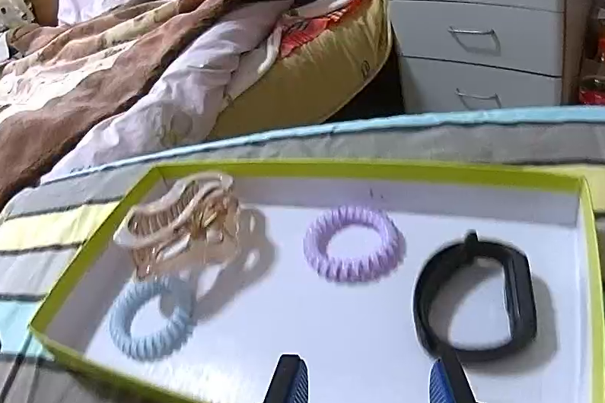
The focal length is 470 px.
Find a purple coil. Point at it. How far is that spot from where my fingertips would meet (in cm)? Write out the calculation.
Where the fingertips would meet: pixel (369, 382), depth ≈ 12.9 cm
Purple coil: pixel (374, 265), depth ≈ 23.5 cm
Ahead = object depth - fingertip depth = 23.5 - 12.9 = 10.6 cm
Right of the fingertips ≈ 0.4 cm
Down from the fingertips ≈ -3.0 cm
Straight-line distance = √(ahead² + right² + down²) = √(10.6² + 0.4² + (-3.0)²) = 11.0 cm
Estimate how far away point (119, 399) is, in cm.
20.8
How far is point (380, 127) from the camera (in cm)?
34.1
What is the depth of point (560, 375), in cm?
18.2
